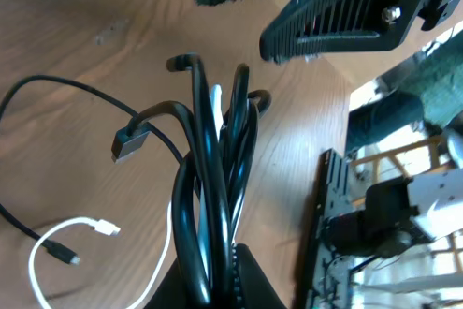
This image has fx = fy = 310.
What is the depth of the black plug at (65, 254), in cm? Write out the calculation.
Actual span ~ 3.6 cm
Opposite edges: (44, 242), (78, 262)
Apparent span = sqrt((78 - 44)**2 + (262 - 242)**2) = 39 px
Depth = focal length * actual span / apparent span = 310 * 3.6 / 39 = 28.6 cm
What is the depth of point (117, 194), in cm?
33.7
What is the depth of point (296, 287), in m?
0.432
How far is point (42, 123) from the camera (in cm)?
32.2
